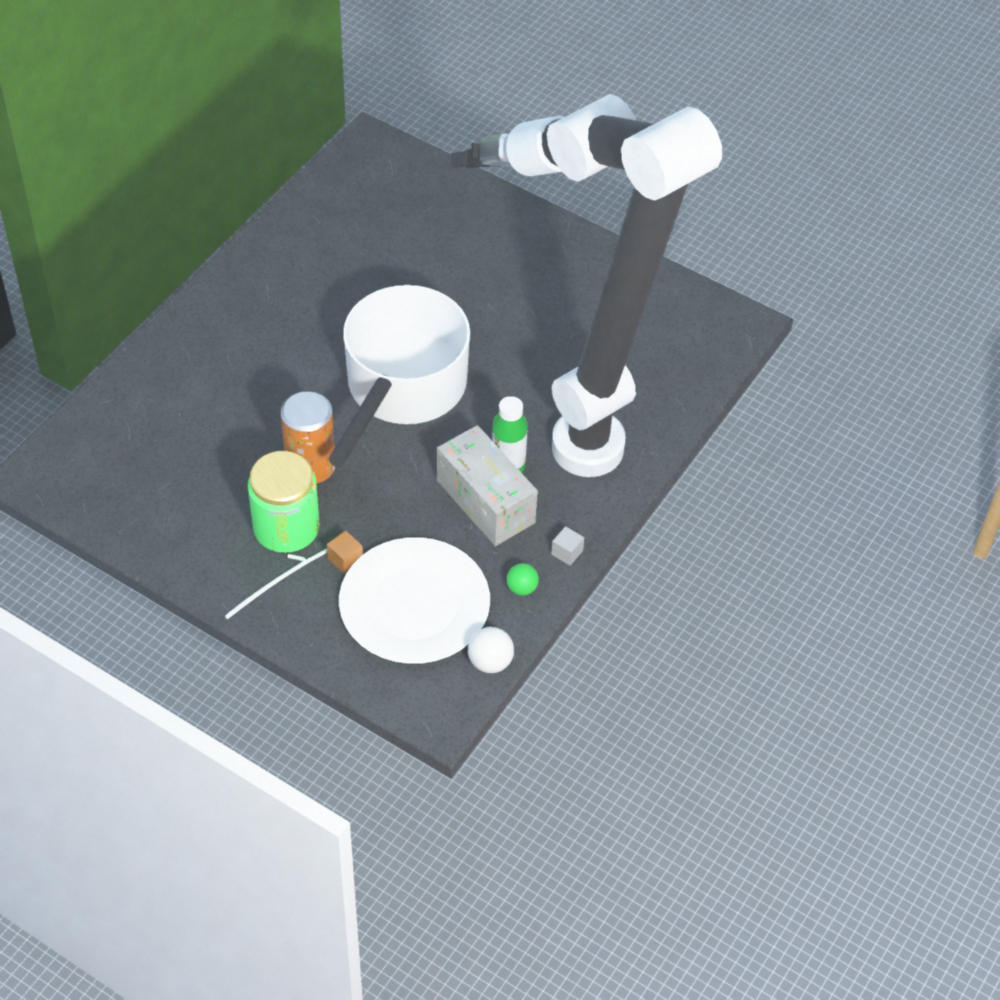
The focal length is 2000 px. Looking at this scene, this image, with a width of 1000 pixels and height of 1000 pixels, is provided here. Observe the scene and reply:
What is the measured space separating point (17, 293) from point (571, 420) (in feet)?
5.73

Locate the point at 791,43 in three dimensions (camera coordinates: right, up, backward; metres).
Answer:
(0.652, 1.021, -4.481)

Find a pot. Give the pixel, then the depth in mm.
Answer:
(403, 359), 2795 mm

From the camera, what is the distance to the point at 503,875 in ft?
10.69

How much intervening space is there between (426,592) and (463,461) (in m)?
0.18

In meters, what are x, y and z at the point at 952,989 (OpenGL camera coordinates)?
(0.714, -0.772, -3.161)

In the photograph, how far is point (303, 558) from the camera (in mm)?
2590

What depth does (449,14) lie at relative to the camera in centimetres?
450.9

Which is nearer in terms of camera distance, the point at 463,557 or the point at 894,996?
the point at 463,557

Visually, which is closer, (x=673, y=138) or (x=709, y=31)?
(x=673, y=138)

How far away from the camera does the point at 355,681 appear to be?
248.7 cm

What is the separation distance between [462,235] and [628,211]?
709mm

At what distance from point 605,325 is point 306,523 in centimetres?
46.5

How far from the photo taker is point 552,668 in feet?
11.46

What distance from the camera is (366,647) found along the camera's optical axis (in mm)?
2500

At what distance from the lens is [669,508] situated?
145.89 inches

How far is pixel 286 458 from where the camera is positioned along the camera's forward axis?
2546mm

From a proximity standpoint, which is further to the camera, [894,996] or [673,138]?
[894,996]

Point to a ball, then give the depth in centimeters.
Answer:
[490,650], 245.8 centimeters
